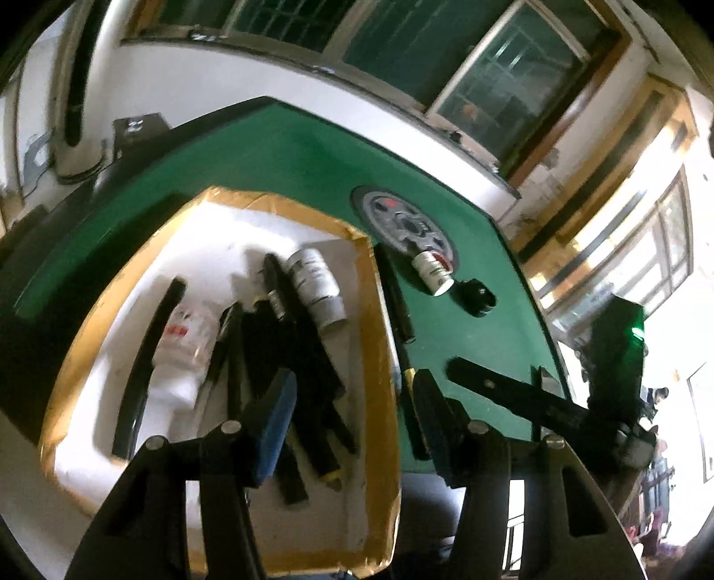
For this image, determine the depth of the spot at pixel (238,175). I need it in cm. Use a full sentence. The image puts the spot at pixel (238,175) at a depth of 32.2 cm.
For this image, determine the depth of the spot at pixel (398,489). I need it in cm. Use a full sentence. The image puts the spot at pixel (398,489) at a depth of 12.0 cm.
For this image, determine the depth of the spot at pixel (400,163). I need it in cm. Use a full sentence. The image puts the spot at pixel (400,163) at a depth of 72.6 cm.
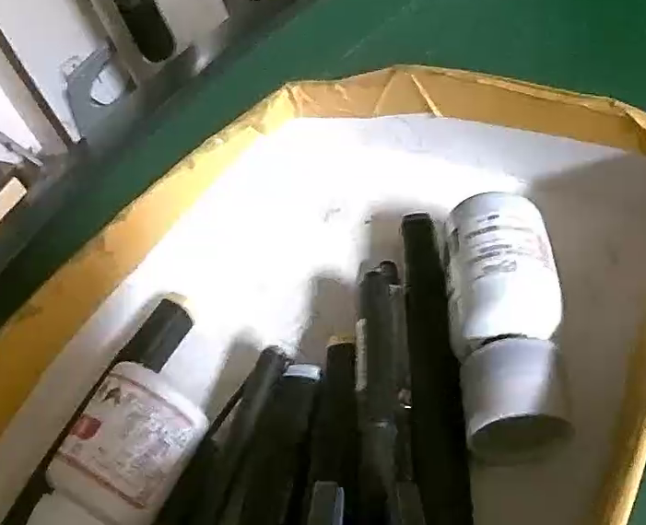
For this image, determine the depth of the spot at pixel (606,283). I need it in cm. Use a full sentence. The image puts the spot at pixel (606,283) at a depth of 17.5 cm.
For this image, determine the depth of the spot at pixel (263,134). I need it in cm. Use a full sentence. The image puts the spot at pixel (263,134) at a depth of 25.7 cm.
For this image, determine the depth of the spot at pixel (557,33). I need it in cm. Use a full sentence. The image puts the spot at pixel (557,33) at a depth of 30.0 cm.
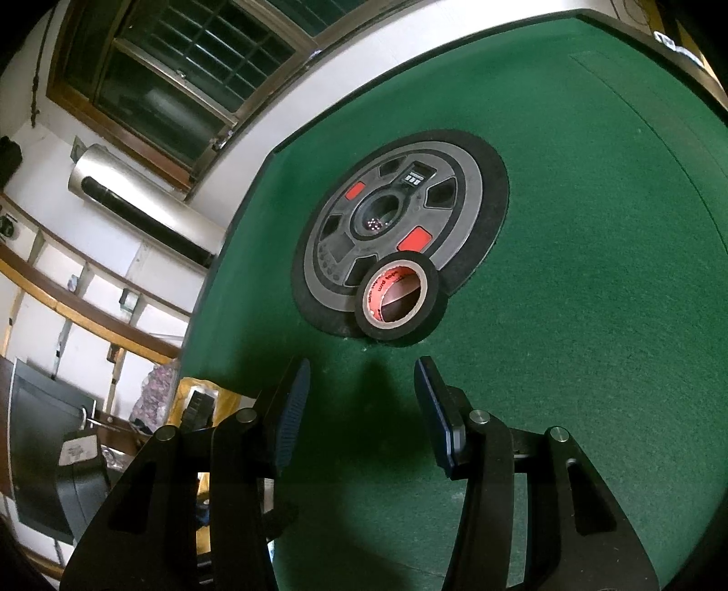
For this image, determine the depth of the spot at pixel (347,536). I need it in cm. Use a full sentence. The image puts the spot at pixel (347,536) at a depth of 13.1 cm.
For this image, determine the depth of the spot at pixel (369,228). I need it in cm. Use a full sentence. The image puts the spot at pixel (369,228) at a depth of 24.5 cm.
For this image, determine the depth of the spot at pixel (150,393). I need it in cm. Use a full sentence. The image puts the spot at pixel (150,393) at a depth of 128.8 cm.
